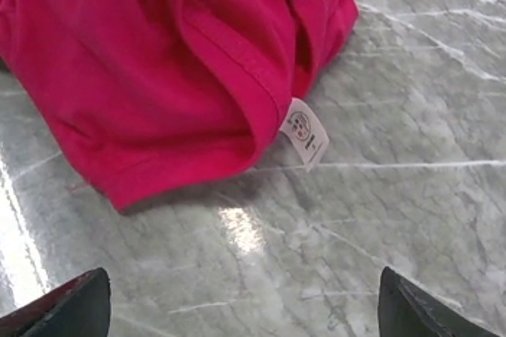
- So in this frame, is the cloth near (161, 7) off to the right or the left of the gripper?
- left
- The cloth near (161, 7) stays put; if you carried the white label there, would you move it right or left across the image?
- left
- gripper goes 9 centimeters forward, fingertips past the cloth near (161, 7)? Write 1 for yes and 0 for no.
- 0
